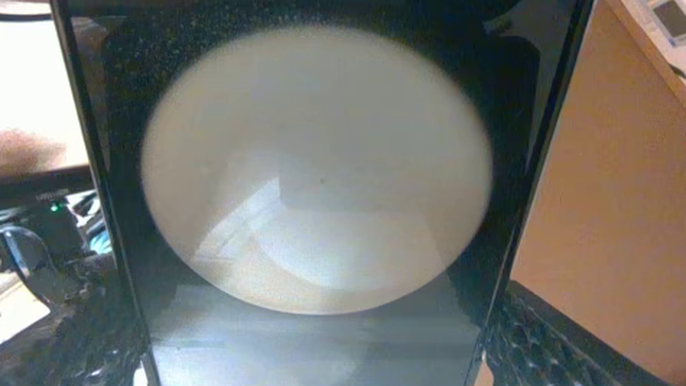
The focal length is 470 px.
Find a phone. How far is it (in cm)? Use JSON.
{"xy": [322, 25], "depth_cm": 6.8}
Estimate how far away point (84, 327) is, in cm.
7.6
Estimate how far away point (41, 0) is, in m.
0.267
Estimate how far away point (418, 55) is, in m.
0.069
